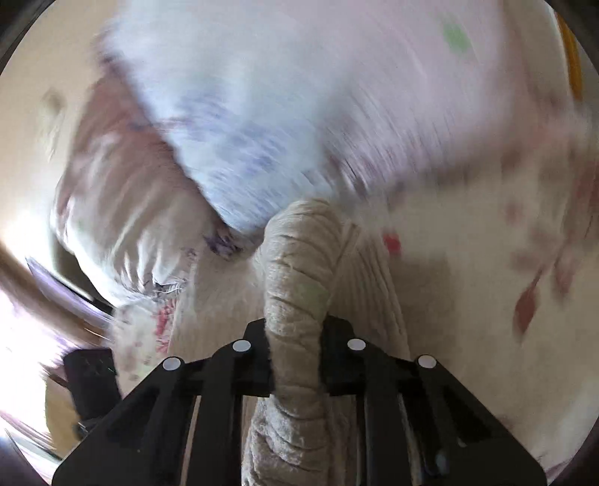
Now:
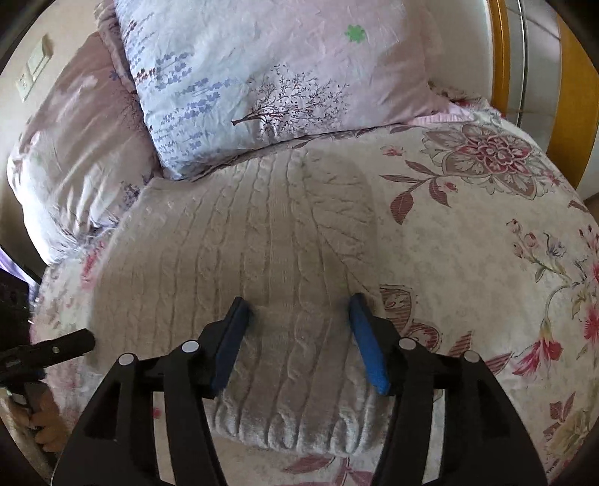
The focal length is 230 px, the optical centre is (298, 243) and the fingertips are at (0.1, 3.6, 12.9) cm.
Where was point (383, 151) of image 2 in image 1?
[500, 211]
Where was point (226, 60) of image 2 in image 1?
[281, 95]
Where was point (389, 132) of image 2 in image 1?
[501, 178]
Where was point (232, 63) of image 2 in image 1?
[290, 98]
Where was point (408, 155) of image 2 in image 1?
[528, 217]
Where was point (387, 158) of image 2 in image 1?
[504, 223]
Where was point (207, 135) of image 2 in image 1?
[277, 196]
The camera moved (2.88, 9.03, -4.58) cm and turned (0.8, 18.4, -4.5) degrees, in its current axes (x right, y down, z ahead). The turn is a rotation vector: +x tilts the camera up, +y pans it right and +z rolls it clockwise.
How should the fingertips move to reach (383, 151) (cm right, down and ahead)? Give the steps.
Same point in image 1: (500, 211)
Lens distortion: too large to triangulate
Depth ≈ 23.1 cm
Right of the camera ≈ 9.5 cm
Down from the camera ≈ -10.4 cm
From the fingertips = (right, down, depth) − fingertips = (9.5, -10.4, 23.1) − (0.1, 3.6, 12.9) = (9.4, -14.0, 10.2) cm
Is that point where the fingertips would close? no
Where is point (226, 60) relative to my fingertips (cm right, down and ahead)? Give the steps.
Same point in image 1: (281, 95)
Lens distortion: too large to triangulate
Depth ≈ 18.7 cm
Right of the camera ≈ -8.1 cm
Down from the camera ≈ -20.5 cm
From the fingertips = (right, down, depth) − fingertips = (-8.1, -20.5, 18.7) − (0.1, 3.6, 12.9) = (-8.2, -24.1, 5.8) cm
Is that point where the fingertips would close? no
